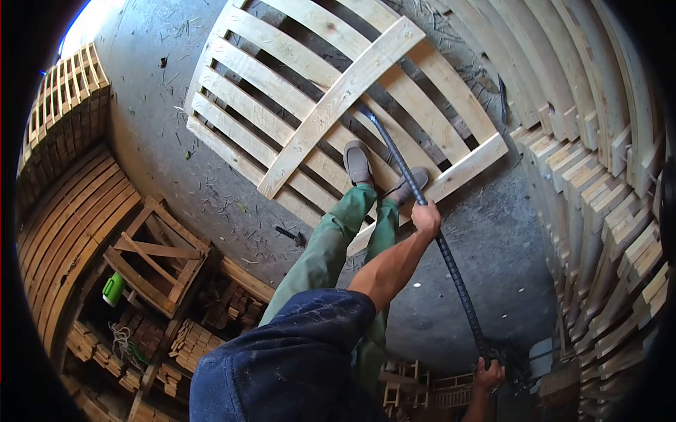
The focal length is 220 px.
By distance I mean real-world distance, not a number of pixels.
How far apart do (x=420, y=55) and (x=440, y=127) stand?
0.917ft

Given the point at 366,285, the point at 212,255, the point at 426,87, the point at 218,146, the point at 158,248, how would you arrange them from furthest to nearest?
1. the point at 212,255
2. the point at 158,248
3. the point at 218,146
4. the point at 426,87
5. the point at 366,285

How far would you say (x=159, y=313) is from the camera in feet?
3.71

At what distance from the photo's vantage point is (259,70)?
2.131ft

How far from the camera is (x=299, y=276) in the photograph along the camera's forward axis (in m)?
0.49

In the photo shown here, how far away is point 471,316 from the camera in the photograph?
45.7 centimetres

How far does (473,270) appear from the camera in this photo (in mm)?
1320

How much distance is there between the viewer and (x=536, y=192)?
786 millimetres

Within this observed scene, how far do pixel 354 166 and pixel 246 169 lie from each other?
1.836 feet

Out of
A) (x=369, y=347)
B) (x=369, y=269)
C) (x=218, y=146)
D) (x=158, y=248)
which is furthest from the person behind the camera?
(x=158, y=248)

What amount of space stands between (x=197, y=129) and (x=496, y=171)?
1.51 m

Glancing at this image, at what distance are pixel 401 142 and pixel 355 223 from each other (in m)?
0.36

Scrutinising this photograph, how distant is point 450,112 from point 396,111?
0.742 feet

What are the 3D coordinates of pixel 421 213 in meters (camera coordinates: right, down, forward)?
(0.197, 0.005, 0.555)

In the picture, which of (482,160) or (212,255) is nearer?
(482,160)

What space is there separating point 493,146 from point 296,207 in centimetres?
96.2

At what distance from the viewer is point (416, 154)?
796mm

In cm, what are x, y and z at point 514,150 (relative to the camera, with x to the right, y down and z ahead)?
(76.1, -27.8, 74.1)

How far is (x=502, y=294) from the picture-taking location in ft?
5.00

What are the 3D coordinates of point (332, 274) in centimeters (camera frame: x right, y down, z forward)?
(-3.8, 15.7, 52.9)

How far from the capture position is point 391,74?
2.075ft

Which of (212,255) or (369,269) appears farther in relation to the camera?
(212,255)
